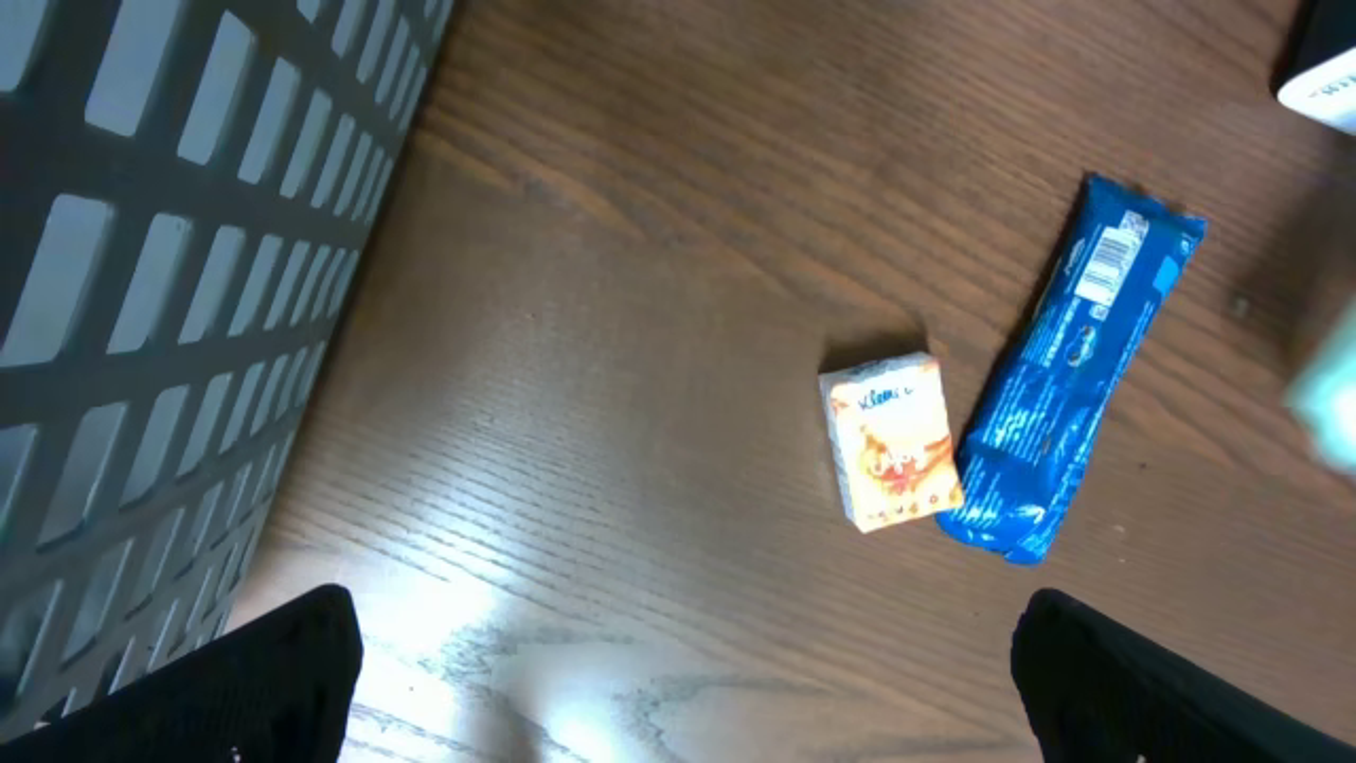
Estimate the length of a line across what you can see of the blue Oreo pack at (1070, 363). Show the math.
Physical span ≈ 18.5 cm
Edge pixels: (981, 547), (1149, 201)
Span in the image = sqrt((1149 - 981)^2 + (547 - 201)^2) = 385 px
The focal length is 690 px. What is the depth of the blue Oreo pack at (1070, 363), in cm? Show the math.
Depth = focal length * physical span / span in the image = 690 * 18.5 / 385 = 33.2 cm
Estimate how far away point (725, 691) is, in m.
0.349
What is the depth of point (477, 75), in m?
0.304
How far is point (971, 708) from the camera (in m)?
0.368
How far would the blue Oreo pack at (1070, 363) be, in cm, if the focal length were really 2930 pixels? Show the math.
Depth = focal length * physical span / span in the image = 2930 * 18.5 / 385 = 140.8 cm
